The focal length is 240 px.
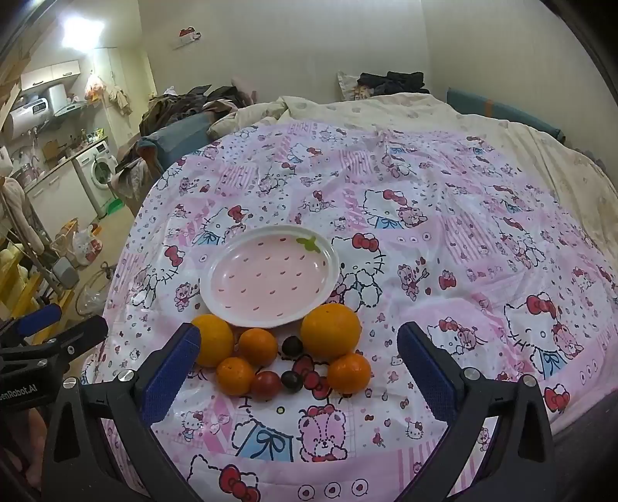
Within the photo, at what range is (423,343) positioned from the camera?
0.268 feet

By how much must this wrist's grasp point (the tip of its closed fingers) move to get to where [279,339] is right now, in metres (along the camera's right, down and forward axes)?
(-0.025, 0.059, 0.137)

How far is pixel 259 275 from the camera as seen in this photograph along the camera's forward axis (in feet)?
1.179

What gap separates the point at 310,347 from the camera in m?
0.233

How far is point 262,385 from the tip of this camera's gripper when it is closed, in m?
0.128

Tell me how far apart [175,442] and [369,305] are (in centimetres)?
27.6

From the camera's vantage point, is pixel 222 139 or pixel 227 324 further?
pixel 222 139

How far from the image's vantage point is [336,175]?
0.514 metres

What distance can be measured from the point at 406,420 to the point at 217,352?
0.202 m

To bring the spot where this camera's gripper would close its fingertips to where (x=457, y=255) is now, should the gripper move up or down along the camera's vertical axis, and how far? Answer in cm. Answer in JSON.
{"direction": "up", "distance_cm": 4.0}

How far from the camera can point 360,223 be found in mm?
399

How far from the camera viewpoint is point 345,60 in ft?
3.910

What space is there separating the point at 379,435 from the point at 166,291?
0.339 m

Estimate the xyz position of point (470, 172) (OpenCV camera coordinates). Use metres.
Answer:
(0.457, -0.227, 0.488)

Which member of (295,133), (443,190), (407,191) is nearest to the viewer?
(443,190)

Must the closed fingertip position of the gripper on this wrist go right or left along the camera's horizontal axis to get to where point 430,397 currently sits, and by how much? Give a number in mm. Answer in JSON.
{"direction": "right", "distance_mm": 48}

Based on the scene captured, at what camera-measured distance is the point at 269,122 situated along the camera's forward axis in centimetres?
84.7

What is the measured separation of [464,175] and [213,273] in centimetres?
61.4

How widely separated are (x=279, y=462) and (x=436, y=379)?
6.89 inches

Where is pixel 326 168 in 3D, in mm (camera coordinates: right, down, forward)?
(66, -218, 557)

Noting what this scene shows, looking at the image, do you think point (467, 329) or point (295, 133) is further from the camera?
point (295, 133)

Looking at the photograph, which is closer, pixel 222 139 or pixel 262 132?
pixel 222 139

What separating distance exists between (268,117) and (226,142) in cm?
35.8

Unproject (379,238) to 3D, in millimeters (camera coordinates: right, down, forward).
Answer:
(123, -30, 355)

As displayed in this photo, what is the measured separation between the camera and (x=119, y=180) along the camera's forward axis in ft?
2.256

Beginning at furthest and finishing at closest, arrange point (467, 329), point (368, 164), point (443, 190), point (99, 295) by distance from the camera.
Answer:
point (99, 295)
point (368, 164)
point (443, 190)
point (467, 329)

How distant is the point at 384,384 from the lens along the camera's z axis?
200 mm
